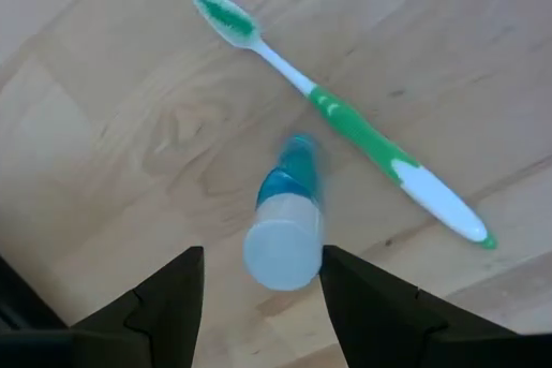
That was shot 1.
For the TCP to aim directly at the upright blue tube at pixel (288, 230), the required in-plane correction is 0.6 cm to the right and 1.5 cm up.
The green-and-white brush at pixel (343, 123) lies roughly 8.3 cm from the fingertips.
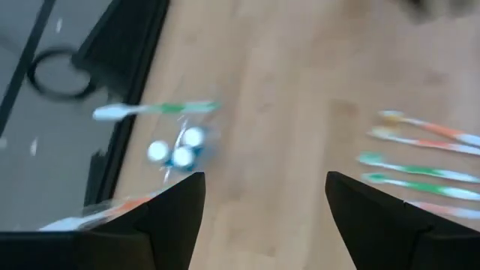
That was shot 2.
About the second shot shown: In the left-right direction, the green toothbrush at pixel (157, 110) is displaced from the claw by 14.6 cm to the left.
